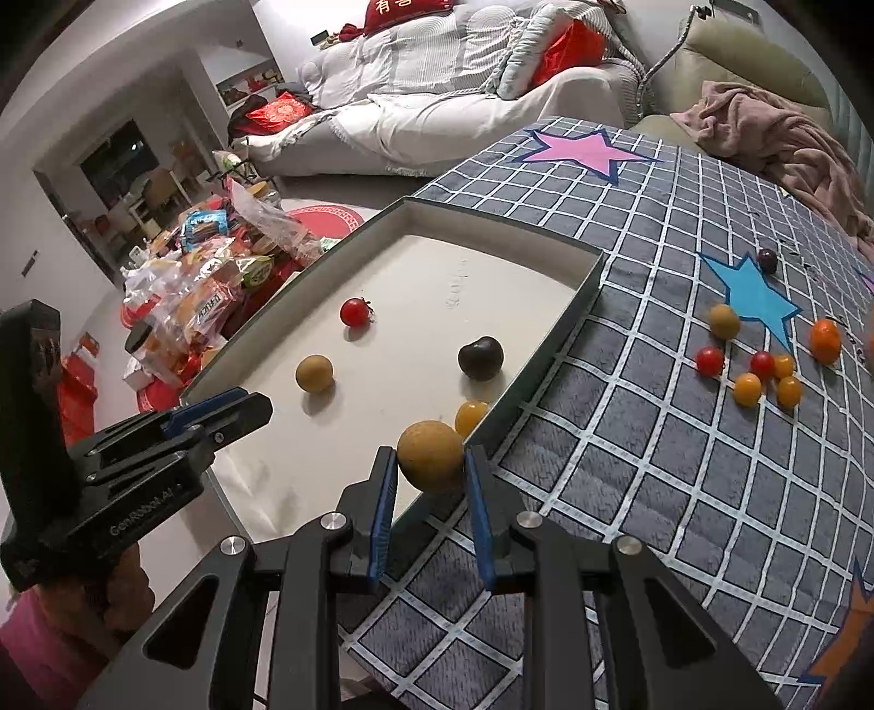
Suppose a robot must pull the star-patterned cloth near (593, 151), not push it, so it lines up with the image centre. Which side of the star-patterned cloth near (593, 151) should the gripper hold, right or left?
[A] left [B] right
[A] left

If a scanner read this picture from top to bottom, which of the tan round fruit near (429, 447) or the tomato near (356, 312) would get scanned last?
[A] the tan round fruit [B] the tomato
[A] the tan round fruit

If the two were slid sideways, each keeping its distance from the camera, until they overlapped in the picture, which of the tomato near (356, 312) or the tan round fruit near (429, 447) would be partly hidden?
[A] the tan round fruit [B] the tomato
[B] the tomato

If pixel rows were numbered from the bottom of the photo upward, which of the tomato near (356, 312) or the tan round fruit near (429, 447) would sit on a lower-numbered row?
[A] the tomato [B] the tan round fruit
[B] the tan round fruit

